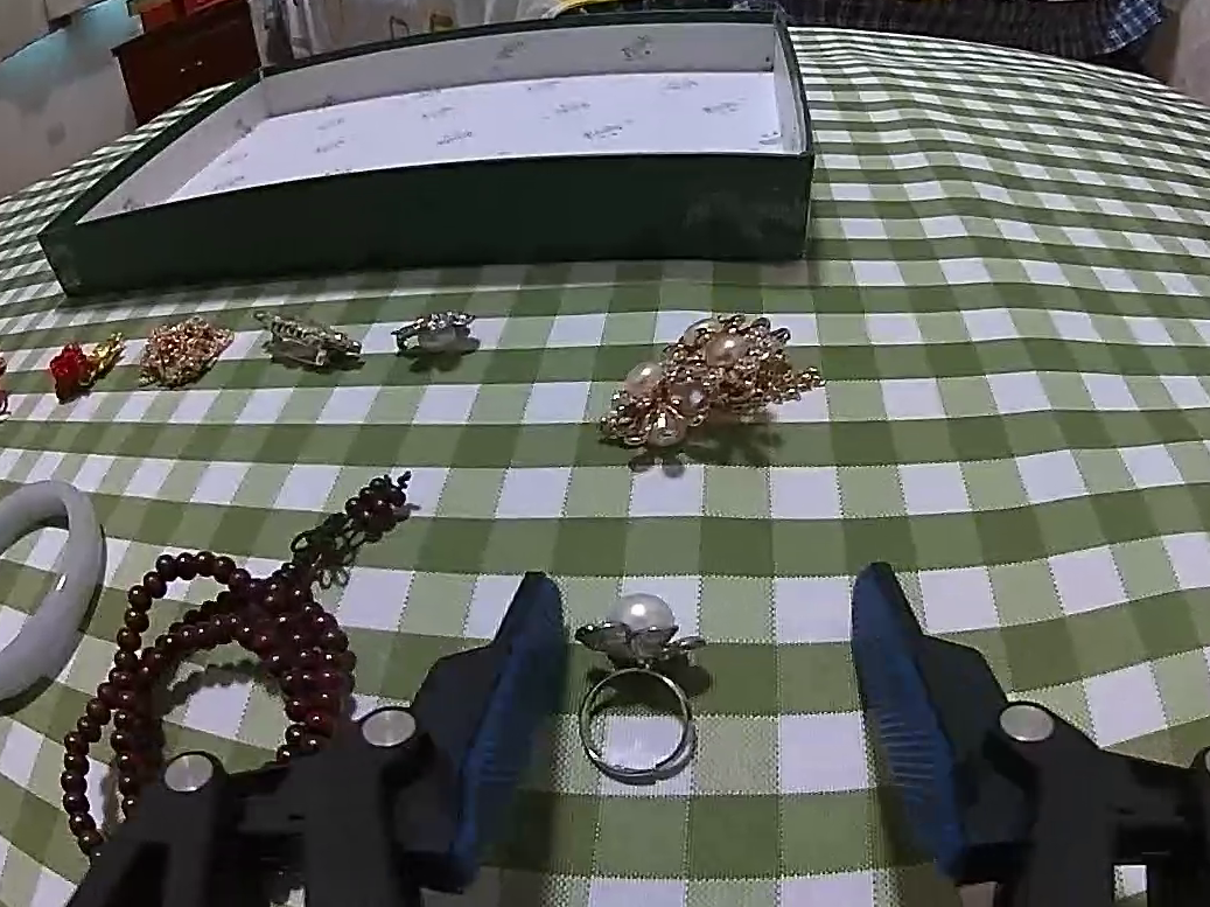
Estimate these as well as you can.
Taking the nightstand at [183, 56] as the fixed target, in which direction, right or left, must the gold brooch at [728, 368] travel within the frame?
A) left B) right
-> A
Depth check: is the gold brooch at [728, 368] closer to or farther from the camera than the nightstand at [183, 56] is? Pick closer or farther.
A) farther B) closer
-> B
If the robot picked up the nightstand at [183, 56], which way would it have to carry it in the image to reach the gold brooch at [728, 368], down or up?
A) up B) down
-> B
